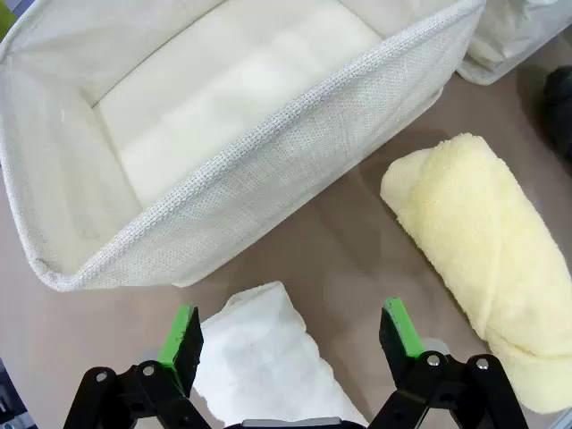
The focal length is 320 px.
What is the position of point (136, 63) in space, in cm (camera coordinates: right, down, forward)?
(-14.8, -15.5, 27.3)

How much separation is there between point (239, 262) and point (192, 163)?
90mm

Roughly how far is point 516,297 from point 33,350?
0.454 meters

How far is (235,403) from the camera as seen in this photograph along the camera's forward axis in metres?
0.176

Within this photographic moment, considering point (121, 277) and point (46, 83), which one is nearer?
point (121, 277)

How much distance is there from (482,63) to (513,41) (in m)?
0.049

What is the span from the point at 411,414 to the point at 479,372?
0.093 ft

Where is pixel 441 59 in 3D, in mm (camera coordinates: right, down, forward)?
(83, -85, 143)

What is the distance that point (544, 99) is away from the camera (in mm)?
207

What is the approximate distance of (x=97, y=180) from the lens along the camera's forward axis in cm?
22.3

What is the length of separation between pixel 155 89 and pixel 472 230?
28.3 centimetres

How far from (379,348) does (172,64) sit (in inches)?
12.08

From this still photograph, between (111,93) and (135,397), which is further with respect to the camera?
(111,93)

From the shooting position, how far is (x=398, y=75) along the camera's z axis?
13.1 cm

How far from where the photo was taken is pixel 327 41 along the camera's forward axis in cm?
25.5

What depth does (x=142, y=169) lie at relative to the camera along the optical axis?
0.864 ft

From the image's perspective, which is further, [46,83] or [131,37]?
[131,37]

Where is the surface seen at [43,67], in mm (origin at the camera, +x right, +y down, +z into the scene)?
(-207, -130, 198)

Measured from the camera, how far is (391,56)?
0.112 meters

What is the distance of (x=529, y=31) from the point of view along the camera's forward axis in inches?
6.32

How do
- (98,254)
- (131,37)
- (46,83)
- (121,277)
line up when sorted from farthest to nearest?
(131,37) → (46,83) → (121,277) → (98,254)

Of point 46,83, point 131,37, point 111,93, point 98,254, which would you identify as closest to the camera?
point 98,254

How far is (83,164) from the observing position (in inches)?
8.50
